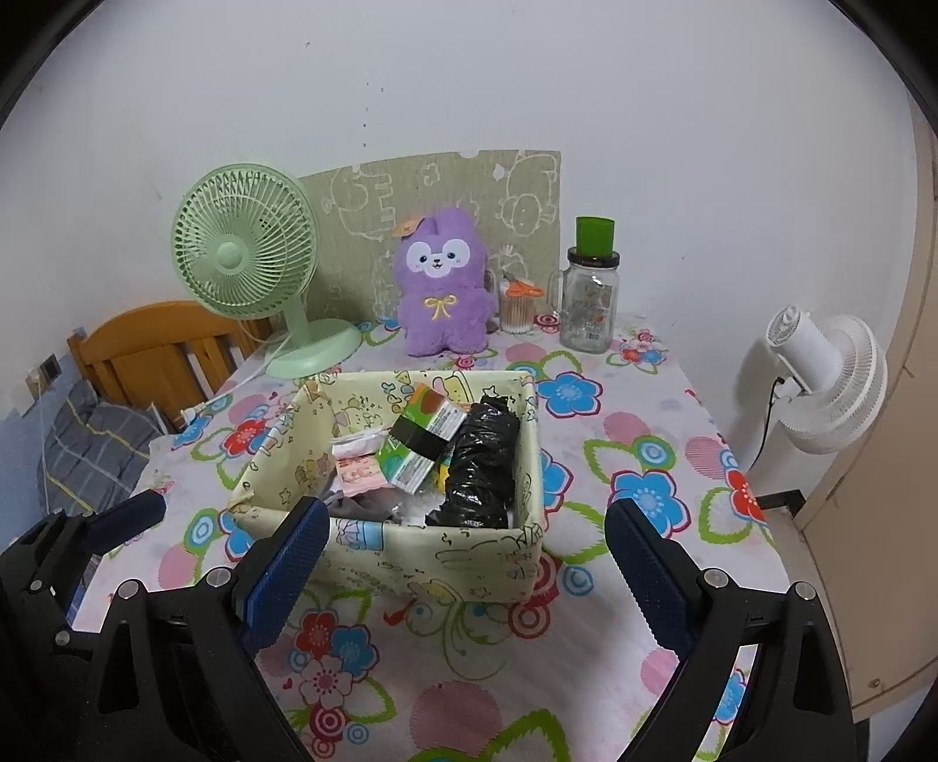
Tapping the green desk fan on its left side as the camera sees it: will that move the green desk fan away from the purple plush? no
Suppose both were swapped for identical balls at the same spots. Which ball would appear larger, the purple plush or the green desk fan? the green desk fan
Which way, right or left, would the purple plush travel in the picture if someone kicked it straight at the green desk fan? left
